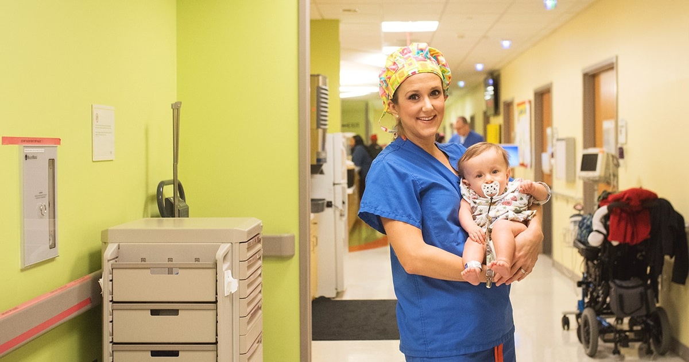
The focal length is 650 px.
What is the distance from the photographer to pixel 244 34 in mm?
3289

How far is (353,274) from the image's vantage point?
7211 millimetres

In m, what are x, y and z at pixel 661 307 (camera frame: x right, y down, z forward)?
(2.23, 0.88, 4.54)

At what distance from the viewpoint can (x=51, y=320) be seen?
2.11 metres

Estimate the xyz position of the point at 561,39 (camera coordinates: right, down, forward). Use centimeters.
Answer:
(254, -166, 756)

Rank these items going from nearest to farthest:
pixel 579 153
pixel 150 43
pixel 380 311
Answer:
pixel 150 43 < pixel 380 311 < pixel 579 153

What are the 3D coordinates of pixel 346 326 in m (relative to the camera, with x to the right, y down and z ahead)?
(0.02, 1.15, 5.11)

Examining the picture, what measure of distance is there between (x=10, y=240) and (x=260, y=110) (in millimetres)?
1547

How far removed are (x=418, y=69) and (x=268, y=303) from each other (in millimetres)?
1932

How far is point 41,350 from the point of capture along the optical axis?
7.07ft

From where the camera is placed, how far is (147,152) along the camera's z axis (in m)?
3.02

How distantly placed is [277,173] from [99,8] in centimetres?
116

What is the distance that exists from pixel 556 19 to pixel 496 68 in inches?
181

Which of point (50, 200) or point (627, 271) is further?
point (627, 271)

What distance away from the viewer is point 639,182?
520 centimetres

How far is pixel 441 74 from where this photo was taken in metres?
1.83

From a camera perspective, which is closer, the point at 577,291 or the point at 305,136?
the point at 305,136

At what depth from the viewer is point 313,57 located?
7344 mm

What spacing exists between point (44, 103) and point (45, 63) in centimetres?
13

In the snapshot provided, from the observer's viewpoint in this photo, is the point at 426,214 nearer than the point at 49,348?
Yes

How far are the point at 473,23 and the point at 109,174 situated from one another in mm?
5658

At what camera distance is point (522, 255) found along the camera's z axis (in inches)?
64.4

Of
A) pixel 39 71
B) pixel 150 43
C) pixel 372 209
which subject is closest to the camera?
pixel 372 209
